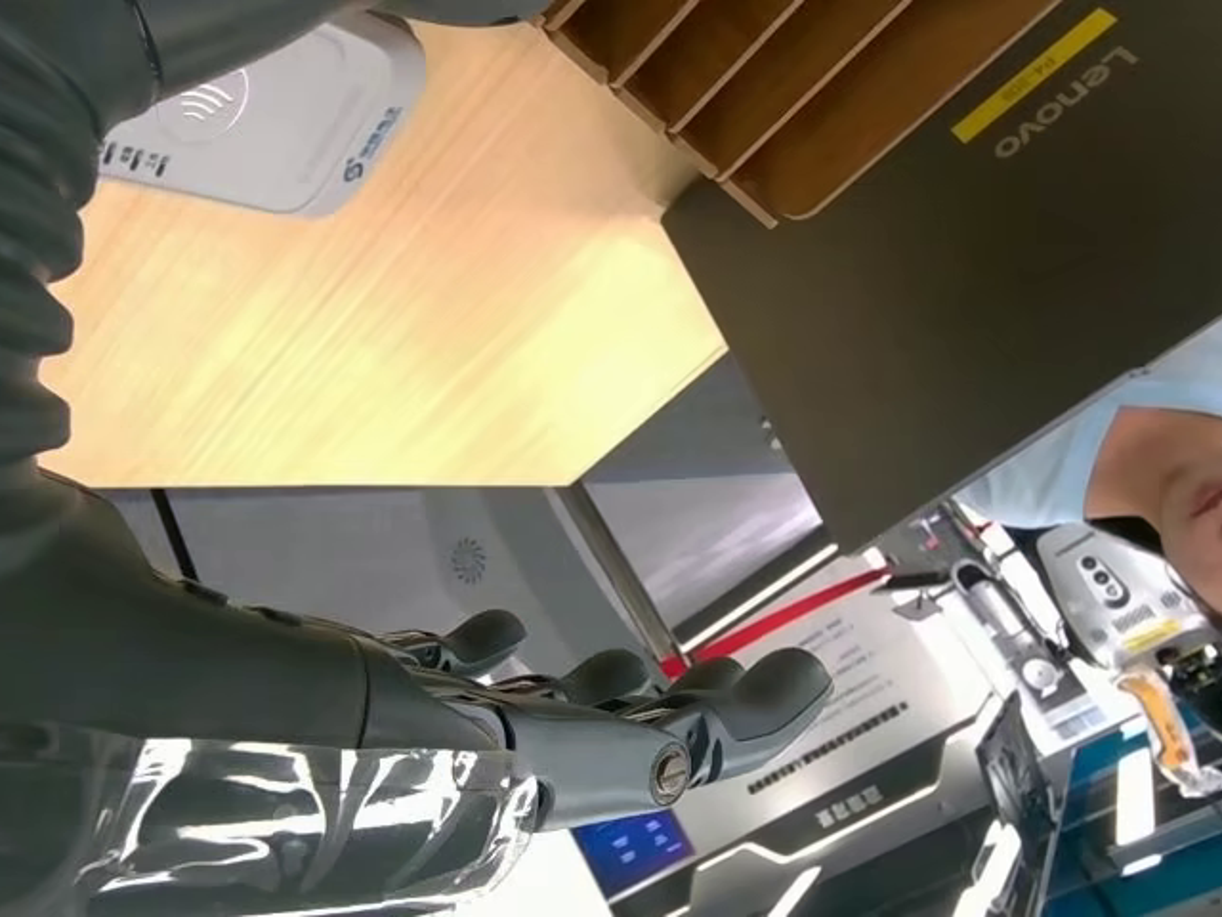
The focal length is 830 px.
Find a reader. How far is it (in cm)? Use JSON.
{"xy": [283, 113], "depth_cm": 27.6}
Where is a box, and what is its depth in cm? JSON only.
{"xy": [772, 79], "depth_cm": 26.0}
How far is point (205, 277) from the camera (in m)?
0.35
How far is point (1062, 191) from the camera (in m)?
0.33
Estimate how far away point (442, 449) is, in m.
0.60
